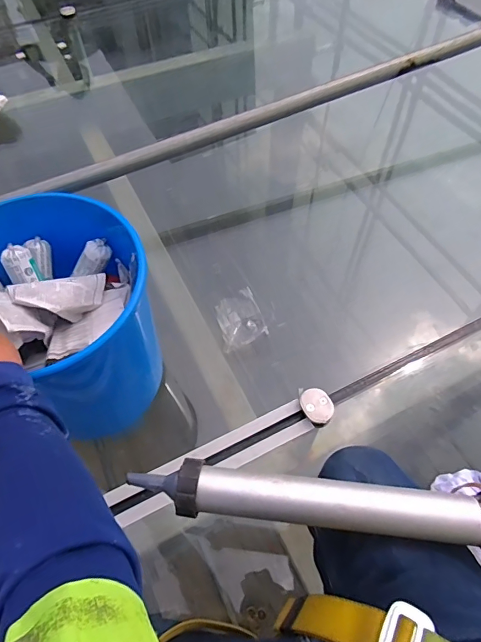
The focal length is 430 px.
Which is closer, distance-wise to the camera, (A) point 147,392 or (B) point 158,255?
(A) point 147,392

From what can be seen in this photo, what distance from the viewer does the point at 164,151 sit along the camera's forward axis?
44.95 inches

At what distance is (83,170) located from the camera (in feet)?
3.60

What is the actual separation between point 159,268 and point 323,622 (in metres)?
1.39

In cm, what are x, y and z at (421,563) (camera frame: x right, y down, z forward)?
(20.4, 27.3, 48.2)

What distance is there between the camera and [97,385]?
0.78 metres

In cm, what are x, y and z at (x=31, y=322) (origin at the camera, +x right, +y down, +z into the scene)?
(-28.3, 0.2, 57.9)

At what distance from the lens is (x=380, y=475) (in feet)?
1.84

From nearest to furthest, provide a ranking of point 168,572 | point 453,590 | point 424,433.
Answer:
point 453,590
point 424,433
point 168,572

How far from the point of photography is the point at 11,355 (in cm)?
48.8

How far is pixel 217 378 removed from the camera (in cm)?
144.5

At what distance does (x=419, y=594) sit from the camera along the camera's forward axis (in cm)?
47.2

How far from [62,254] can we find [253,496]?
0.57 meters

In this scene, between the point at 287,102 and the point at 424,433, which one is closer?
the point at 424,433

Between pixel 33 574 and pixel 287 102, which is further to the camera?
pixel 287 102

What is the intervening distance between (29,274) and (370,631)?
0.69 meters

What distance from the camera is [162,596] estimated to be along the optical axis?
1.12m

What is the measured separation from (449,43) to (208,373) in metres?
1.22

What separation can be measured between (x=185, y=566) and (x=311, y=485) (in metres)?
0.83

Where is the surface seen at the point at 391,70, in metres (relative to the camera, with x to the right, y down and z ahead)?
(0.437, -0.727, 1.244)

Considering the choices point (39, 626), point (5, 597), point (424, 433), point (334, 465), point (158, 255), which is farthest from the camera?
point (158, 255)

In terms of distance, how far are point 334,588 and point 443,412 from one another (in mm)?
500

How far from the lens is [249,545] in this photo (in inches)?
45.95
